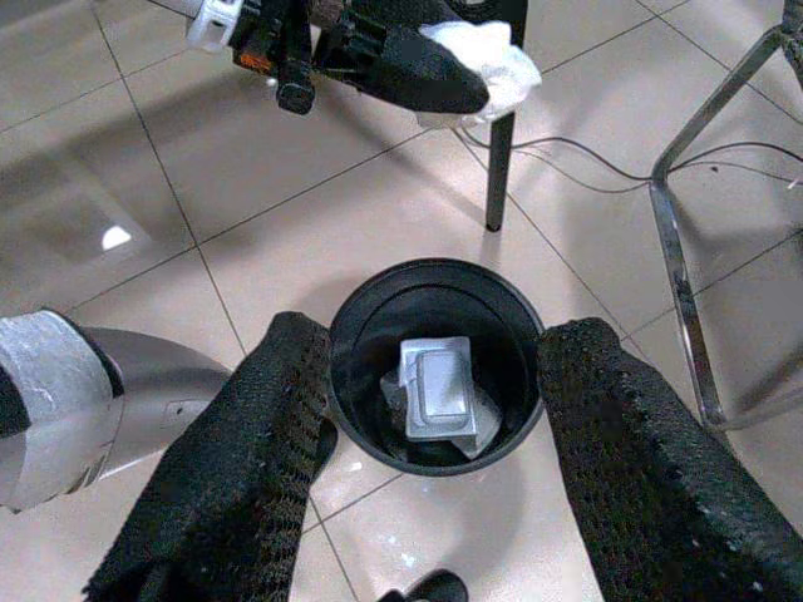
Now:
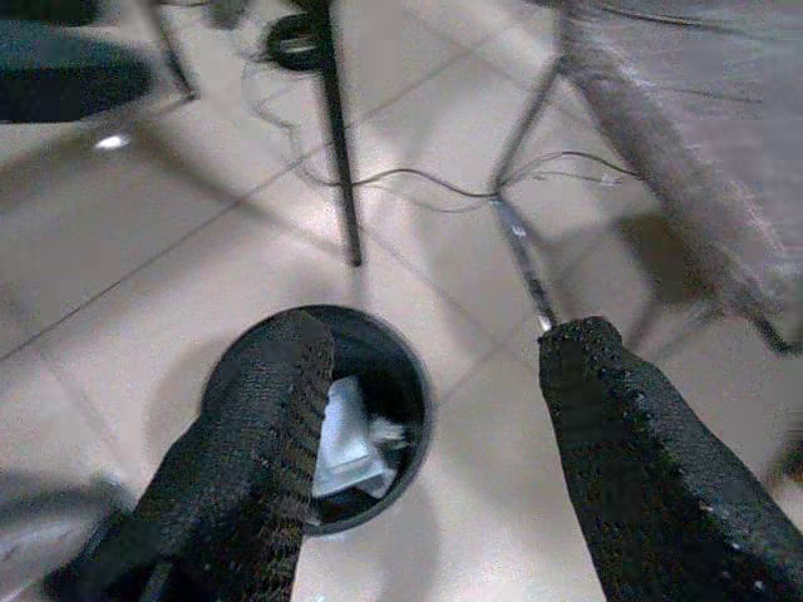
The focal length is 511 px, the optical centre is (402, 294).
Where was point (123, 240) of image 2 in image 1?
[280, 169]
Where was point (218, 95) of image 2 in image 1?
hidden
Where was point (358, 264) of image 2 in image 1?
[494, 229]
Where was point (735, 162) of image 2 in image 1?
out of view
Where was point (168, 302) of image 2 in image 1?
[310, 234]
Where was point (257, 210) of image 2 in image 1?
[404, 160]
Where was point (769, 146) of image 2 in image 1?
out of view
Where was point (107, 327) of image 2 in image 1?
[255, 247]
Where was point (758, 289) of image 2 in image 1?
out of view
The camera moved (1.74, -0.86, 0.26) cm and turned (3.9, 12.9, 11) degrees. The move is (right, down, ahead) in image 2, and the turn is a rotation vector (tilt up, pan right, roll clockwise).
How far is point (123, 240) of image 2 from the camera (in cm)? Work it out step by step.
Same point in image 1: (280, 169)
Lens distortion: small
With the camera's turn undone = (280, 169) rotated by (-3.9, -12.9, -11) degrees = (132, 235)
Disparity in x = 132 - 123 = 9 px, too small to triangulate
Depth by eye ≈ 90.5 cm
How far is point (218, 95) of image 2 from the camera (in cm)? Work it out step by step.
Same point in image 1: hidden, so can't triangulate
Depth by eye ≈ 106.7 cm
